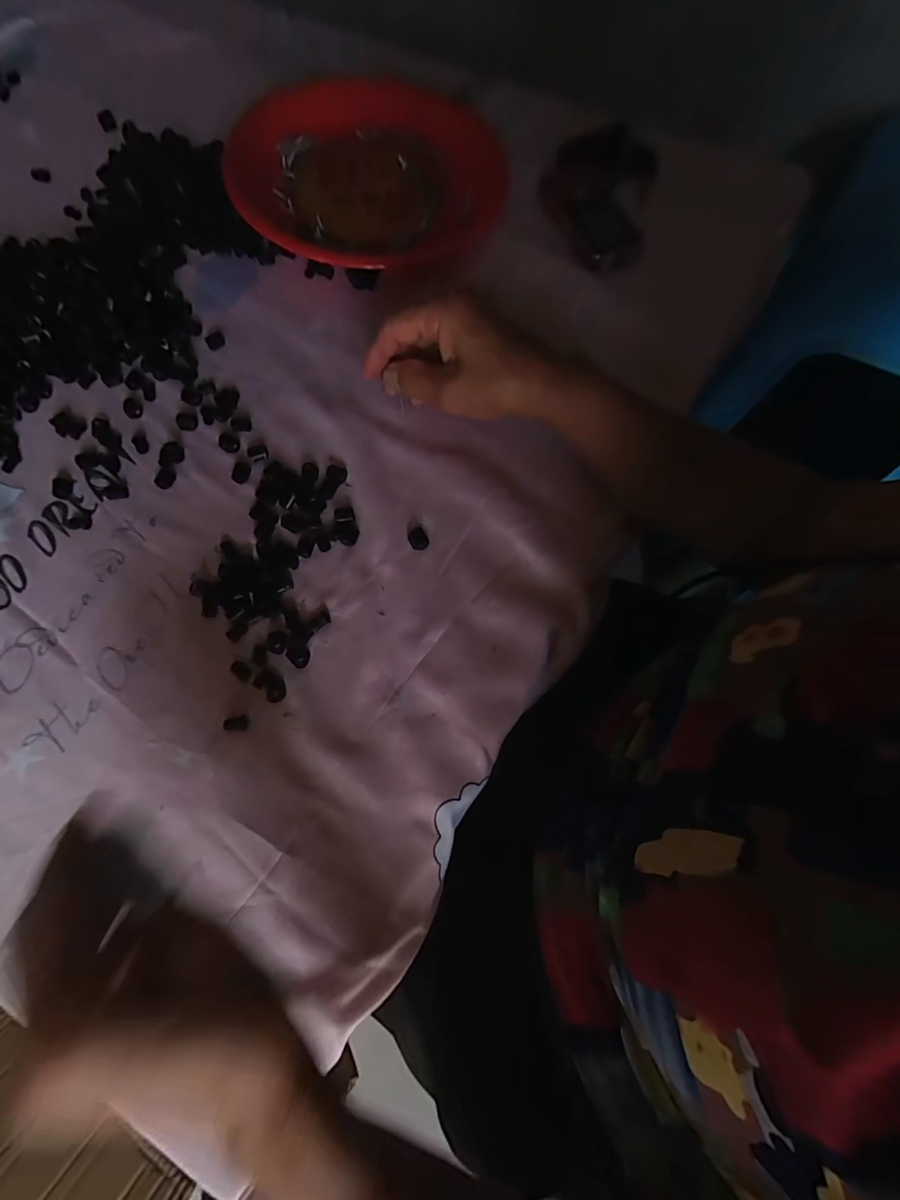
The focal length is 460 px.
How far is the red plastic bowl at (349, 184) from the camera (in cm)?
44.2
